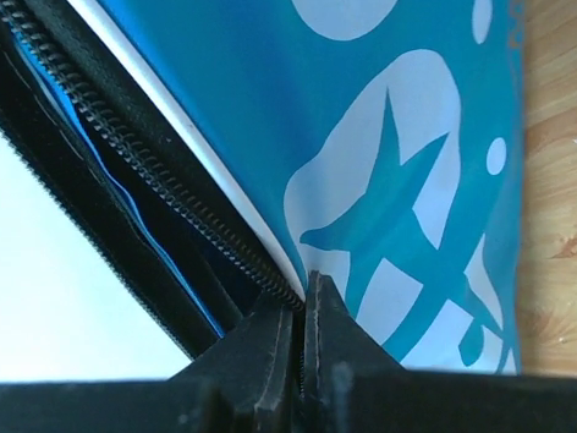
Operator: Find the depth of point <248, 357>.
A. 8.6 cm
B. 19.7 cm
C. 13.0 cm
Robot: A
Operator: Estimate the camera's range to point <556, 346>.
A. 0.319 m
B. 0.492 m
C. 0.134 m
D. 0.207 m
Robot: A
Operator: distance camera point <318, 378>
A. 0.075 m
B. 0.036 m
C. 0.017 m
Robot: A
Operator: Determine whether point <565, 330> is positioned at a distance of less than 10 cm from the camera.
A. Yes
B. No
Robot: B
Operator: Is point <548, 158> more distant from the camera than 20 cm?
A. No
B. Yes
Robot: B
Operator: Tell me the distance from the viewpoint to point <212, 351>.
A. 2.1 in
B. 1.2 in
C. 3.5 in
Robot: C
